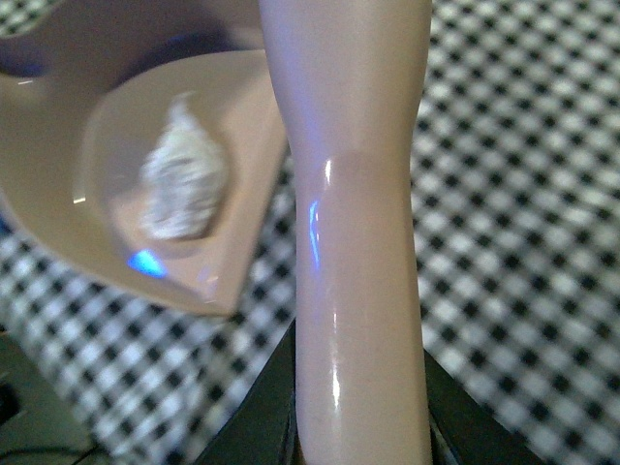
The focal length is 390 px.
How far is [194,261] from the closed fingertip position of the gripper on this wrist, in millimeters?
178

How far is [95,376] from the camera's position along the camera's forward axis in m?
0.241

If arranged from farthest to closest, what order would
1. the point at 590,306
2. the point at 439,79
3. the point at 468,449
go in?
1. the point at 439,79
2. the point at 590,306
3. the point at 468,449

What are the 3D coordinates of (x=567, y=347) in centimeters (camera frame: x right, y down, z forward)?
(15.0, 6.5, 22.2)

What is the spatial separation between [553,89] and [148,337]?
325mm

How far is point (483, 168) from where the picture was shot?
0.258 meters

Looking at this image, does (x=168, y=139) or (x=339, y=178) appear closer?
(x=339, y=178)

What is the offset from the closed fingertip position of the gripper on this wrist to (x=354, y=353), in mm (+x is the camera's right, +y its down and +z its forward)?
(0, -3, -35)

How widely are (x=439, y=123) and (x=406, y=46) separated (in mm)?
207

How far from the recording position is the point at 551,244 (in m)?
0.239

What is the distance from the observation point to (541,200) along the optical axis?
0.248 m

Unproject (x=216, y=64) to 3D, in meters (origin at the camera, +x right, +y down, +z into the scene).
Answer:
(-0.072, -0.133, 0.297)

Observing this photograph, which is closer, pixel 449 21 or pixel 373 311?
pixel 373 311

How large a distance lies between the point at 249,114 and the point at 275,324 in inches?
5.99

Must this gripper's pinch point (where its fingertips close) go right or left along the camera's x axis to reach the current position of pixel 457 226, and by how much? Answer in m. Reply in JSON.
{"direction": "right", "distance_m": 0.087}

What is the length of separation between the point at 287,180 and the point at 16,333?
0.677ft

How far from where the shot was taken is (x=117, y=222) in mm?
268

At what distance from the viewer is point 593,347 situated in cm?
22.1

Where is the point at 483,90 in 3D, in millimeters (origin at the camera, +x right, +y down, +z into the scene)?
(125, -105, 275)

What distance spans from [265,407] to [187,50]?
1.001ft

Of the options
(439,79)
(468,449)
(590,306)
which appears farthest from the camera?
(439,79)

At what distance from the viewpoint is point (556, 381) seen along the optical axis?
217 millimetres

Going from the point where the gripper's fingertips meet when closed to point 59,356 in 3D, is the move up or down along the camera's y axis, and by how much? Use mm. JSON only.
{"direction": "down", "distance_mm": 56}

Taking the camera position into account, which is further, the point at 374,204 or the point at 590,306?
the point at 590,306

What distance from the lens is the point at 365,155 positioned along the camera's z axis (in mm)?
74

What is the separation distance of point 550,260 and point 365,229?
217mm

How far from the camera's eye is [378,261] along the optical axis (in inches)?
2.73
